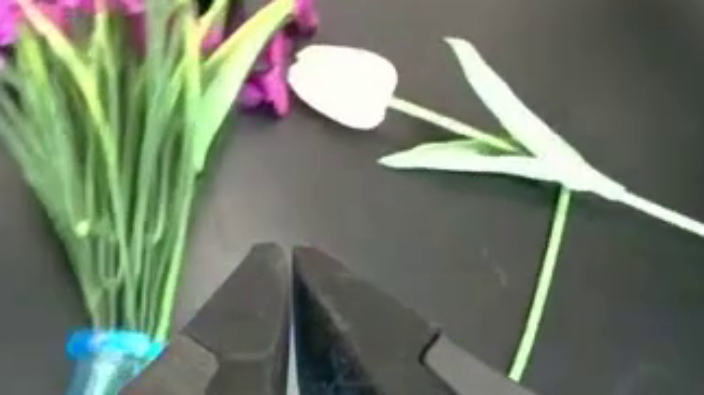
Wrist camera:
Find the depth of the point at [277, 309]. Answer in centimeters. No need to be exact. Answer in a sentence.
The point at [277, 309] is at a depth of 8 cm.
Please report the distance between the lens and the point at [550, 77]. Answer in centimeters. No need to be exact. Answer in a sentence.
The distance between the lens and the point at [550, 77] is 38 cm.
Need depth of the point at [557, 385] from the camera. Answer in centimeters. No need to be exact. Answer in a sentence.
From the lens, the point at [557, 385] is about 31 cm away.
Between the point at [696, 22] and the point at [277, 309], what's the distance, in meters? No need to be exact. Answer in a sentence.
Going straight from the point at [696, 22] to the point at [277, 309] covers 0.41 m.
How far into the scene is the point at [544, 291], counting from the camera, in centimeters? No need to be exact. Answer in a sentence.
The depth of the point at [544, 291] is 32 cm.
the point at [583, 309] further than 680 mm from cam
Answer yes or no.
no
